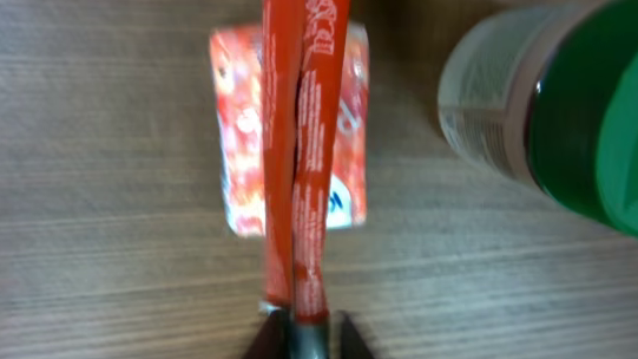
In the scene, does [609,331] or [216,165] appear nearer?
[216,165]

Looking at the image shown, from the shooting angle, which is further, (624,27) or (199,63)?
(199,63)

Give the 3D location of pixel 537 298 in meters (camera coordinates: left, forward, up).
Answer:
(-0.125, 0.219, -0.068)

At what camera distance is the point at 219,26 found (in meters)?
0.146

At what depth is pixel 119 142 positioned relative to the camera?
0.151m

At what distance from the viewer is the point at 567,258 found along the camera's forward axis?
0.704 feet

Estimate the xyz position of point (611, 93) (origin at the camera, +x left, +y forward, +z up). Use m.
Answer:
(-0.070, 0.093, 0.020)

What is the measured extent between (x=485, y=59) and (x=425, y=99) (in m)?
0.034

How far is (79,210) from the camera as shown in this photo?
156mm

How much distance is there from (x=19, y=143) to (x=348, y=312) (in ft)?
0.538

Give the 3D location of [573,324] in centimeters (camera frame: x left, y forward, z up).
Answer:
(-15.5, 23.2, -8.8)

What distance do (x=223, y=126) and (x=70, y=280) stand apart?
0.104 m

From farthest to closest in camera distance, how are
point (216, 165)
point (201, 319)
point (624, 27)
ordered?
point (201, 319), point (216, 165), point (624, 27)

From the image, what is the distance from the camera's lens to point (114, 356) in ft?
0.590

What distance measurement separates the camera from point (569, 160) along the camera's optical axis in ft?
0.341

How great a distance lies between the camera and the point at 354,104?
13.6 centimetres

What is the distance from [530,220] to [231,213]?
15.5 centimetres

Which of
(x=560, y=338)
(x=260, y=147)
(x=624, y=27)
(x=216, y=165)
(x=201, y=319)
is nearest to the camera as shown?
(x=624, y=27)

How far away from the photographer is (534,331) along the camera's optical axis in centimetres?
22.8

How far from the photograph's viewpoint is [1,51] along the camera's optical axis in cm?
13.4

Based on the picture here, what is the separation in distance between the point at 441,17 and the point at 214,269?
5.86 inches

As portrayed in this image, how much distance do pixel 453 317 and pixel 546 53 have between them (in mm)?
150

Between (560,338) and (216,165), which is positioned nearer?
(216,165)
